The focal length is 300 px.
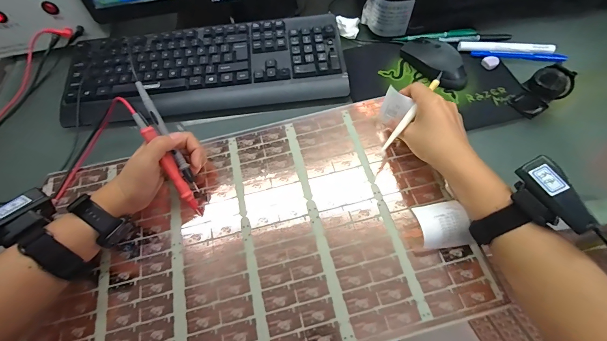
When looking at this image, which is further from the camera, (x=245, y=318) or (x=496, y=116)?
(x=496, y=116)

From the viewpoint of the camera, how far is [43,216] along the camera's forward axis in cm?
30.2

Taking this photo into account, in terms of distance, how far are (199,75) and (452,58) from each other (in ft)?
1.261

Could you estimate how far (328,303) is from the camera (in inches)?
12.69

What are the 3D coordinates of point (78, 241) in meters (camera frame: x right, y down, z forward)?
(-0.233, 0.073, 0.309)

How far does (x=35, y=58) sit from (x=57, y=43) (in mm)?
42

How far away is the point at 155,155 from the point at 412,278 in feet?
1.035

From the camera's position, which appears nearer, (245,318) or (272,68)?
(245,318)

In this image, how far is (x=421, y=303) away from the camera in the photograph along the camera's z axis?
31.8 cm

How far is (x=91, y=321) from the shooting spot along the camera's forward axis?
12.79 inches

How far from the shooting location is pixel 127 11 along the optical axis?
1.617 feet

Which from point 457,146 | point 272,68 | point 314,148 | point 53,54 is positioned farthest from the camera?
point 53,54

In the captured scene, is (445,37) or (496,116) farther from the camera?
(445,37)

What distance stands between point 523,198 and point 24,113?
0.692 m

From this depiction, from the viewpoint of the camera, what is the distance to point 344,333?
0.308m

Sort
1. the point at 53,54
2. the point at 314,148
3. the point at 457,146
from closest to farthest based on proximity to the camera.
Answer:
the point at 457,146 < the point at 314,148 < the point at 53,54

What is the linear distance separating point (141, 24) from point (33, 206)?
1.227 ft

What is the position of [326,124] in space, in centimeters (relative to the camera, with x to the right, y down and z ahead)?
(3.3, -6.7, 43.3)

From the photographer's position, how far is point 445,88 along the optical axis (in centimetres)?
45.8

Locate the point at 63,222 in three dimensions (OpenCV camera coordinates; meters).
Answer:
(-0.248, 0.053, 0.307)

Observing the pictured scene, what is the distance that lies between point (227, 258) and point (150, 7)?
0.439 m

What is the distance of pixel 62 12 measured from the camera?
1.636 feet

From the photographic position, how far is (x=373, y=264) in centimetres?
33.9
